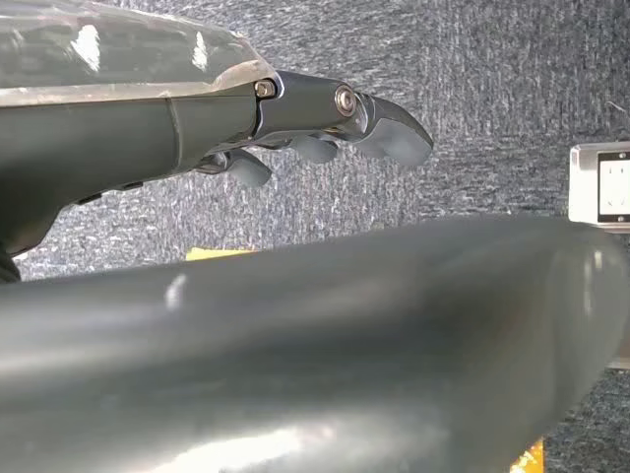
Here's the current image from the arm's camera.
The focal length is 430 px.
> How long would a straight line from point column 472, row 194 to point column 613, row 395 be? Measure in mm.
338 mm
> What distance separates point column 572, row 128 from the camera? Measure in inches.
Looks like 22.9 in.
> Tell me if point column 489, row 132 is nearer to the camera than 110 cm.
yep
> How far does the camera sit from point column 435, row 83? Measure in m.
It's roughly 0.645 m from the lens.
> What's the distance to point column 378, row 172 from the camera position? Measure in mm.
The camera is 686 mm from point column 378, row 172.
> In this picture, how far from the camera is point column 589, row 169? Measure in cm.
57.6 cm.
